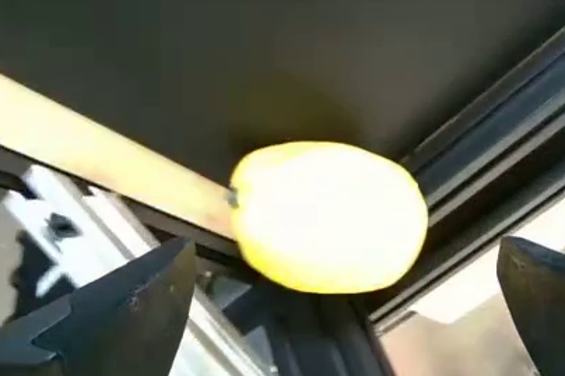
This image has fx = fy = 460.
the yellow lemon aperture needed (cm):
6.5
